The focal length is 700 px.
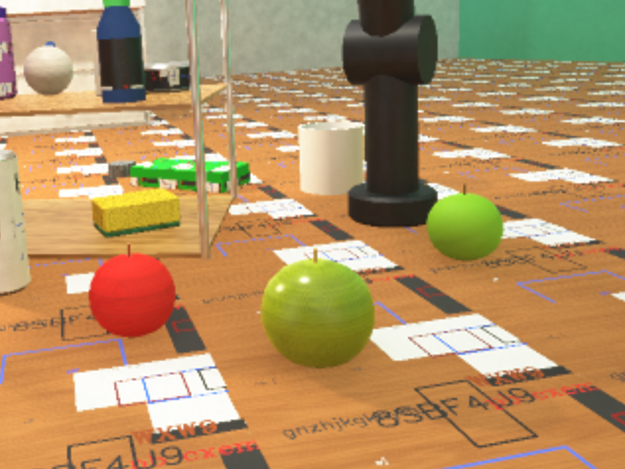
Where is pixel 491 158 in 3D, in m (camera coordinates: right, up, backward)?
(0.294, 0.132, -1.233)

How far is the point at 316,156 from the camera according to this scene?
99.2 centimetres

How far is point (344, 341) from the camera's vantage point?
469 millimetres

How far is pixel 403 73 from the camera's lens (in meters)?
0.795

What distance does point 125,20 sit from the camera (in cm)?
70.6

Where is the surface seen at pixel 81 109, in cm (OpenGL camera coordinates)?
(-23.8, 13.0, -68.8)

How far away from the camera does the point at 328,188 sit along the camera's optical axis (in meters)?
1.000

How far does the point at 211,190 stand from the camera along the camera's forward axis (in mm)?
1035

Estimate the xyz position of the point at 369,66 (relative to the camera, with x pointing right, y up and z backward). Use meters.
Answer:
(0.064, 0.193, -0.802)

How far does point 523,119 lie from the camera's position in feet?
5.553

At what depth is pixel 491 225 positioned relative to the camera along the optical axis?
689 mm

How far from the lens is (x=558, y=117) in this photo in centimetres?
170.2
